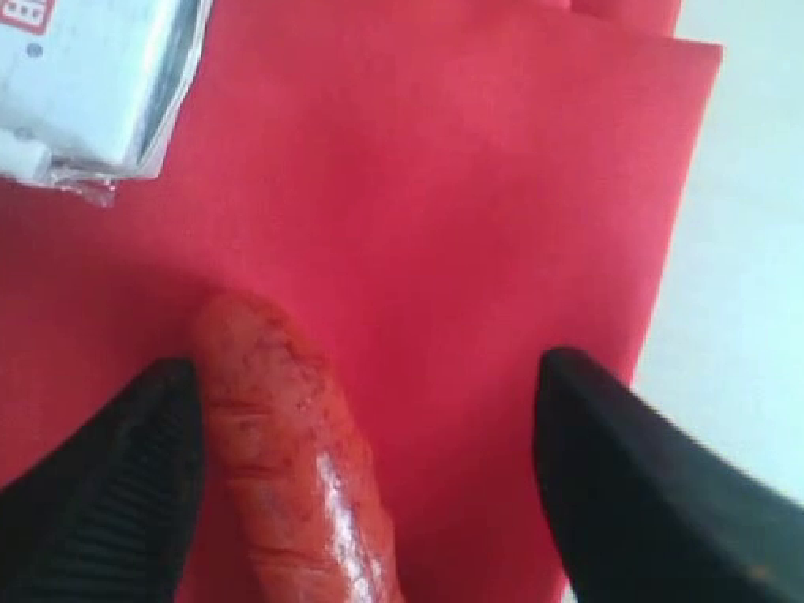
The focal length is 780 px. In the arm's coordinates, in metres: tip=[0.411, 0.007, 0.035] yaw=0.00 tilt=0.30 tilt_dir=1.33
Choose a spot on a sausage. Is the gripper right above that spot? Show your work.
Sausage: at (289, 461)
Where the gripper would land: (345, 339)
Offset right in the picture ≈ -0.011 m
Offset up in the picture ≈ -0.017 m
Picture right, in the arm's axes = (cos(yaw), sin(yaw)) = (cos(0.00), sin(0.00)) = (1.000, 0.000)
Picture up, in the arm's axes = (-sin(yaw), cos(yaw)) = (0.000, 1.000)
Move = offset right · picture right + offset up · picture up = -0.011 · (1.000, 0.000) + (-0.017) · (0.000, 1.000) = (-0.011, -0.017) m
Target = tip + move = (0.411, 0.007) + (-0.011, -0.017) = (0.400, -0.010) m
Distance to move = √((-0.011)² + (-0.017)²) = 0.02025 m
Lined up (within 0.02 m)? 0.02025 ≥ 0.02, so no
